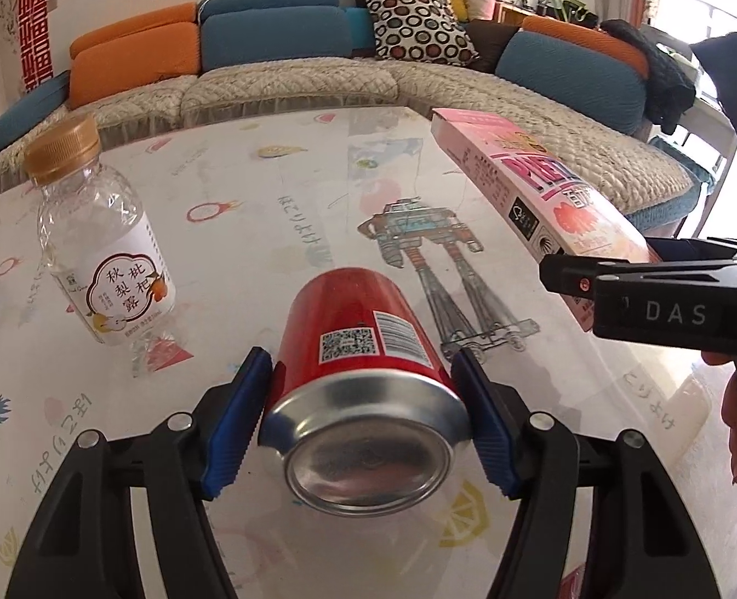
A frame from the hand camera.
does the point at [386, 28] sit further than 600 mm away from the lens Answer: yep
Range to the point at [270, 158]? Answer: approx. 384 mm
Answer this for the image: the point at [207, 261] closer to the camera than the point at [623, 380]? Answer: nope
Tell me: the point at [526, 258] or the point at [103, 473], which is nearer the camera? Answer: the point at [103, 473]
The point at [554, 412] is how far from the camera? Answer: approx. 178 mm
